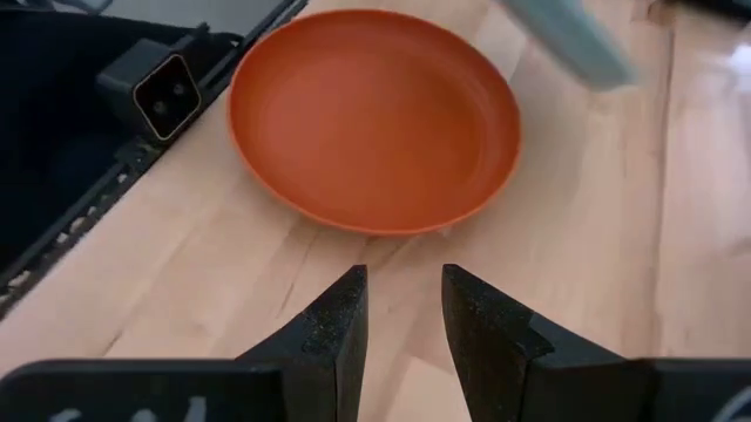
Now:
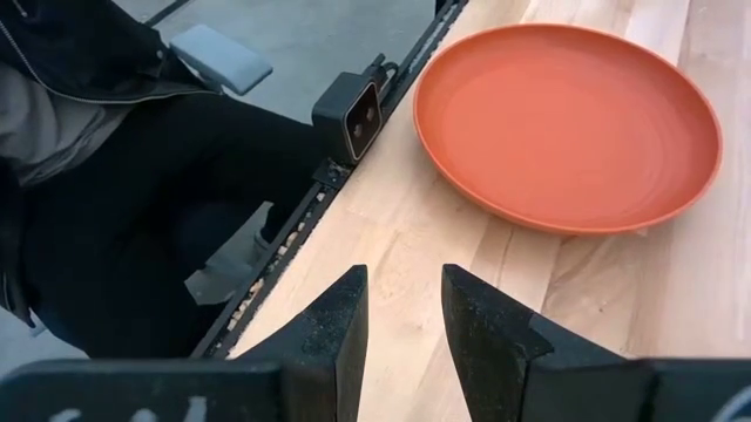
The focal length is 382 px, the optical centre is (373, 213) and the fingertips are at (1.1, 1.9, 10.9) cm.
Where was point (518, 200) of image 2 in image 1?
[326, 202]
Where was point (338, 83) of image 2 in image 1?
[135, 51]
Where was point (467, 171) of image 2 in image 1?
[281, 165]
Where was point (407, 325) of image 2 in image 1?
[191, 324]
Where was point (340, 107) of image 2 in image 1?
[133, 78]
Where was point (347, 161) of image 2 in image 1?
[155, 140]
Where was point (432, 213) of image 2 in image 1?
[240, 206]
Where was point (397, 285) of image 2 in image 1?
[188, 280]
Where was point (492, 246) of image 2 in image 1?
[295, 244]
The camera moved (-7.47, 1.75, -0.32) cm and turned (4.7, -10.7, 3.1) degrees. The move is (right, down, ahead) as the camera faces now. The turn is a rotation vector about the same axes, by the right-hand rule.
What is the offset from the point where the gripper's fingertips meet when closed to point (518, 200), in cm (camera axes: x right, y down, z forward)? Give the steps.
In image 1: (326, 202)
Lens distortion: small
Corrected for the turn = (326, 202) rotated by (-4.7, 10.7, -3.1) degrees = (398, 234)
Shift in x = 398 - 518 = -120 px
Pixels from centre = 398 - 373 = 25 px
Depth = (focal length * move right - pixels from centre * move ahead) / shift = (382 * (-7.47) - 25 * (-0.32)) / (-120) = (-2853.54 - (-8)) / (-120) = -2845.54 / (-120) = 23.7 cm
Right of the camera = (x - centre x) * depth / focal length = (518 - 373) * 23.7 / 382 = 9.0 cm
Down from the camera = (y - centre y) * depth / focal length = (200 - 213) * 23.7 / 382 = -0.8 cm
Offset = (right, down, depth) - fingertips = (9.0, -0.8, 23.7) - (1.1, 1.9, 10.9) = (7.9, -2.7, 12.8) cm
Between the fingers? no
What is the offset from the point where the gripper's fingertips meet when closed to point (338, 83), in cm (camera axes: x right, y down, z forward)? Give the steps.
In image 1: (135, 51)
Lens distortion: small
Corrected for the turn = (135, 51) rotated by (-4.7, 10.7, -3.1) degrees = (223, 109)
Shift in x = 223 - 338 = -115 px
Pixels from centre = 223 - 373 = -150 px
Depth = (focal length * move right - pixels from centre * move ahead) / shift = (382 * (-7.47) - (-150) * (-0.32)) / (-115) = (-2853.54 - 48) / (-115) = -2901.54 / (-115) = 25.2 cm
Right of the camera = (x - centre x) * depth / focal length = (338 - 373) * 25.2 / 382 = -2.3 cm
Down from the camera = (y - centre y) * depth / focal length = (83 - 213) * 25.2 / 382 = -8.6 cm
Offset = (right, down, depth) - fingertips = (-2.3, -8.6, 25.2) - (1.1, 1.9, 10.9) = (-3.4, -10.5, 14.3) cm
Between the fingers? no
